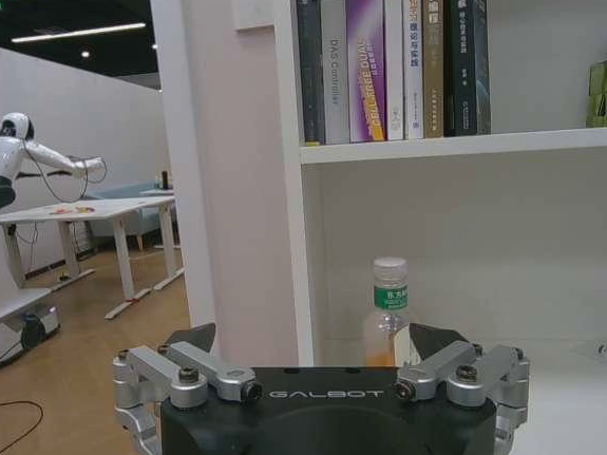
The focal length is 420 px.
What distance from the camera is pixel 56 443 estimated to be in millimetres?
1600

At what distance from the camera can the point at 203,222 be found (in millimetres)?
747

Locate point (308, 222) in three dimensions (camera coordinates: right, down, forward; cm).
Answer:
(0.6, -0.5, 51.8)

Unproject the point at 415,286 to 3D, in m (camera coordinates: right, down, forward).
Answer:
(0.189, 0.101, 0.723)

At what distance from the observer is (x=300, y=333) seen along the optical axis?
49.6 centimetres

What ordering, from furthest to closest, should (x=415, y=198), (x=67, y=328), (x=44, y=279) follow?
(x=44, y=279)
(x=67, y=328)
(x=415, y=198)

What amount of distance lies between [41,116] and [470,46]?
4.401m

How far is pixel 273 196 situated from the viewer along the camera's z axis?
73.5 centimetres

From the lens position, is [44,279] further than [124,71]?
No

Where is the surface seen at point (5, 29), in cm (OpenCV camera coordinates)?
(-357.2, -238.5, 508.9)

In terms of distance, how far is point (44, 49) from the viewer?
213.09 inches

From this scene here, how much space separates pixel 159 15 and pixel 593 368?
86.0 cm

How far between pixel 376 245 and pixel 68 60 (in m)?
6.049

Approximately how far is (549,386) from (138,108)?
5401mm

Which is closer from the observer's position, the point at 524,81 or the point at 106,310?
the point at 524,81

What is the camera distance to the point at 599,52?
2.043ft

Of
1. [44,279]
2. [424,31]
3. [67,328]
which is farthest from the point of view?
[44,279]

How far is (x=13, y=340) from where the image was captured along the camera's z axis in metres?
2.262

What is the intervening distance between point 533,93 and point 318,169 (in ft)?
1.099

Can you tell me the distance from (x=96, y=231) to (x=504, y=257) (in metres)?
4.582

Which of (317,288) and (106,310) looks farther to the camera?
(106,310)

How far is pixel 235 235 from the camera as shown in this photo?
75.7 centimetres

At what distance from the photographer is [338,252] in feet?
2.382
